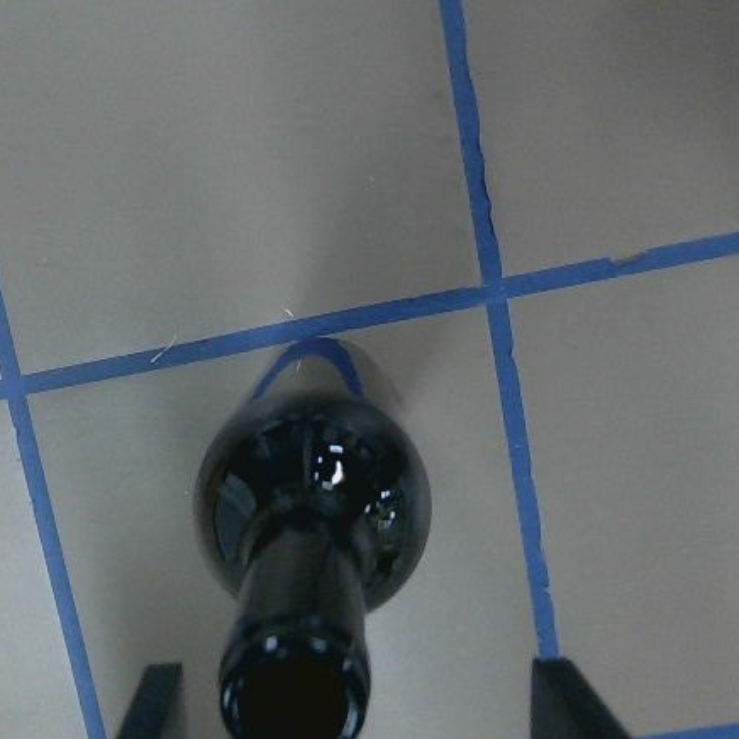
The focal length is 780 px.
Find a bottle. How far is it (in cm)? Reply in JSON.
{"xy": [314, 500], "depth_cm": 19.6}
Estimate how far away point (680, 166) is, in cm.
35.5
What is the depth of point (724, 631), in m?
0.385
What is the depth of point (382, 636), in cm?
40.0
